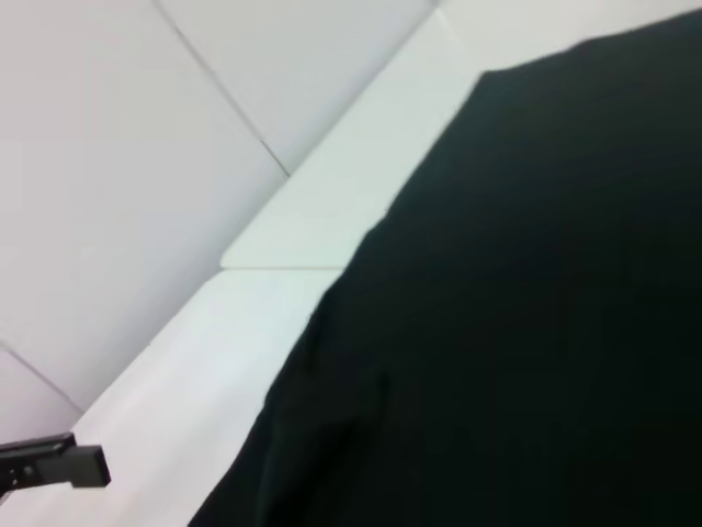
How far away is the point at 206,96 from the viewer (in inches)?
32.83

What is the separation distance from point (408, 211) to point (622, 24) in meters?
0.28

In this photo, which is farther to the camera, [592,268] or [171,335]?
[171,335]

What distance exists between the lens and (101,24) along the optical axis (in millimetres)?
748

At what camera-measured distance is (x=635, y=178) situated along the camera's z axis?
1.513ft

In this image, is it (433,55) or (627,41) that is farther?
(433,55)

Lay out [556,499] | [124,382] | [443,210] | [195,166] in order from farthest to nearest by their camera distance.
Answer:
[195,166], [124,382], [443,210], [556,499]

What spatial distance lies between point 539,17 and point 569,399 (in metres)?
0.57

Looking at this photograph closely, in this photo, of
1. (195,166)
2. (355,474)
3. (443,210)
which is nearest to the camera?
(355,474)

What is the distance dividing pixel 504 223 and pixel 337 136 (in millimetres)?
439

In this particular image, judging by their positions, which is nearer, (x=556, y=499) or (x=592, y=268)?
(x=556, y=499)

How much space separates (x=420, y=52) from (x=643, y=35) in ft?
1.32

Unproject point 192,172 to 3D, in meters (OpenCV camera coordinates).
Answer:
(-0.205, -0.115, 0.829)

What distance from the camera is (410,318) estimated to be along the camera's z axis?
0.49m

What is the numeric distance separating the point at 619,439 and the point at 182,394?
16.14 inches

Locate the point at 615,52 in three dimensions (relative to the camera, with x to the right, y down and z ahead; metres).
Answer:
(0.235, -0.194, 0.610)

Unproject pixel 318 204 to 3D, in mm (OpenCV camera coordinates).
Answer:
(-45, -70, 762)

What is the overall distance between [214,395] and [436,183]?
278mm

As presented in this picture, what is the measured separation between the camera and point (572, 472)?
0.33 meters

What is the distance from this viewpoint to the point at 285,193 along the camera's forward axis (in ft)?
2.80

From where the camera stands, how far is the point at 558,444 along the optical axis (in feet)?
1.12

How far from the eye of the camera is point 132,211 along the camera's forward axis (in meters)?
0.79

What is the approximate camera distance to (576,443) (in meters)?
0.34
